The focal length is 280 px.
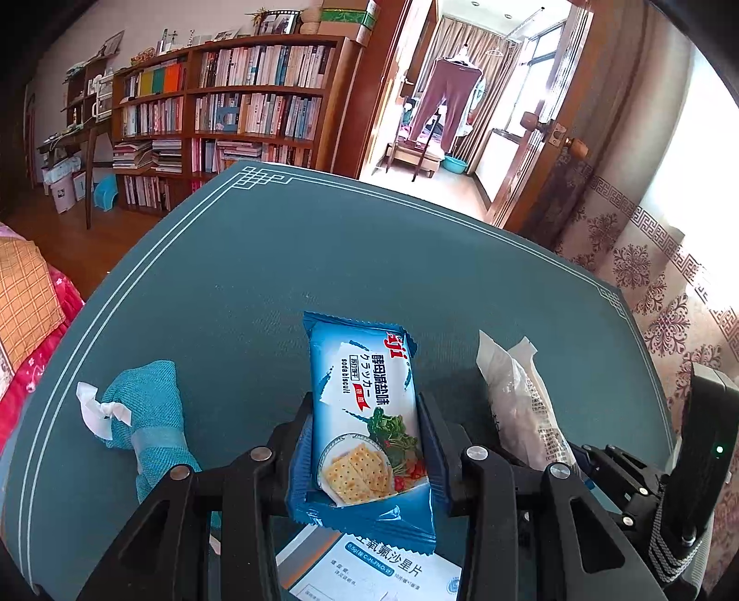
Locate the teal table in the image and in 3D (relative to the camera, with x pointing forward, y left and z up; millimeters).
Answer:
(324, 259), at (261, 45, 62)

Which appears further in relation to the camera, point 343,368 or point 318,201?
point 318,201

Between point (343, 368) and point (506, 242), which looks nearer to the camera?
point (343, 368)

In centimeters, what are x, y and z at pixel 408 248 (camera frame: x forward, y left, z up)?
(30.5, -4.1, 8.5)

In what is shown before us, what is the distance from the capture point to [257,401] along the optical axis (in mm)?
164

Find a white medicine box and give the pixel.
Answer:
(370,573)

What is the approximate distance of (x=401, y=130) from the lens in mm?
2480

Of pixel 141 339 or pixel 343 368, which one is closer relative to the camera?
pixel 343 368

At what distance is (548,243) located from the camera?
80.7cm

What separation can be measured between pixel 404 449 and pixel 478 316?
0.639ft

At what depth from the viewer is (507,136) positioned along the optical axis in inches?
110.16

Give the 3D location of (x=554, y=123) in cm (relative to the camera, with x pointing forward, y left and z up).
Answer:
(41.1, -40.4, 44.5)

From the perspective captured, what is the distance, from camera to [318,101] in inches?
35.80

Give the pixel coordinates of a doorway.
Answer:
(453,93)

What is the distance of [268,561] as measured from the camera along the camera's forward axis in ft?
0.14

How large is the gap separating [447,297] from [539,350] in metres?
0.11

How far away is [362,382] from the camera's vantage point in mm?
115

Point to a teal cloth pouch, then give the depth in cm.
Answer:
(148,416), 10.8 cm

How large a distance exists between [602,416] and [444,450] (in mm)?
274

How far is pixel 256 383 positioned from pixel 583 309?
42.7 cm

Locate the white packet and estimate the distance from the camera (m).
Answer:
(522, 402), 0.154 m

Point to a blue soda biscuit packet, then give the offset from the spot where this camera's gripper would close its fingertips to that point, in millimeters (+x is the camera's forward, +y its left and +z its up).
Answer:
(365, 407), offset (-23, 2, 3)

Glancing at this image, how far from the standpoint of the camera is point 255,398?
0.543 ft
